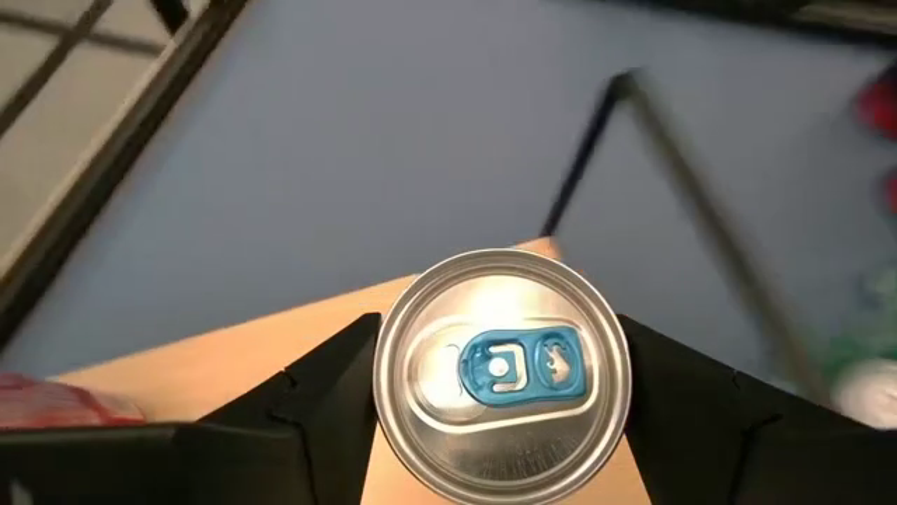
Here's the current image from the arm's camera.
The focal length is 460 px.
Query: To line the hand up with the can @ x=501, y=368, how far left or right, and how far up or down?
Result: Right 0.1 cm, down 0.4 cm.
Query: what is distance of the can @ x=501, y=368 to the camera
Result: 10.4 cm.
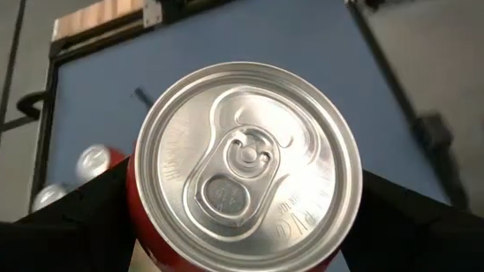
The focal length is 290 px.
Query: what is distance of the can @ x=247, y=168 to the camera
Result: 7.1 cm.
